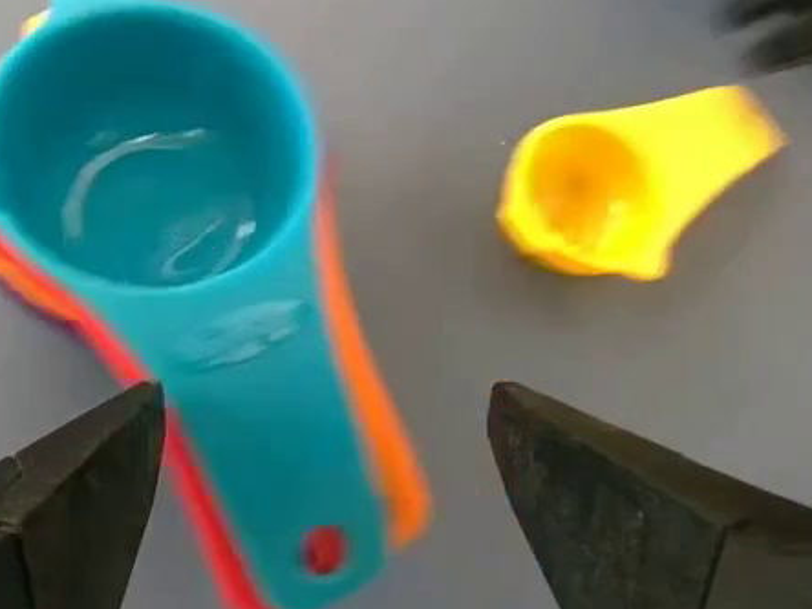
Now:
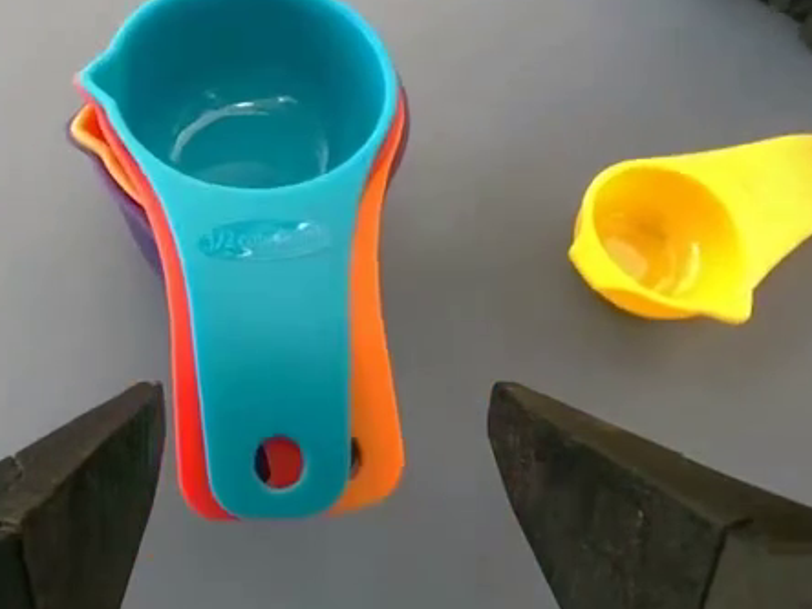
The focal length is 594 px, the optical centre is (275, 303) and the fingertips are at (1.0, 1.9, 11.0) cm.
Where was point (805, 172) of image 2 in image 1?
[720, 126]
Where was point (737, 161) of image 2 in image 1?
[659, 116]
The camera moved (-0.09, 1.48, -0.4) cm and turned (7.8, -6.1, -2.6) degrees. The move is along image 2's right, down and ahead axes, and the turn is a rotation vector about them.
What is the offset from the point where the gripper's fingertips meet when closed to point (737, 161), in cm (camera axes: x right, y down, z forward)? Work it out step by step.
Same point in image 1: (659, 116)
Lens distortion: small
Corrected for the turn = (659, 116) rotated by (-7.8, 6.1, 2.6) degrees = (748, 210)
Disparity in y = 210 - 161 = 49 px
Pixels from centre = 210 - 303 = -93 px
Depth = (focal length * move down - pixels from centre * move ahead) / disparity = (594 * 1.48 - (-93) * (-0.4)) / 49 = (879.12 - 37.2) / 49 = 841.92 / 49 = 17.2 cm
Right of the camera ≈ 13.6 cm
Down from the camera ≈ -4.2 cm
Offset = (right, down, depth) - fingertips = (13.6, -4.2, 17.2) - (1.0, 1.9, 11.0) = (12.6, -6.1, 6.2) cm
Between the fingers? no
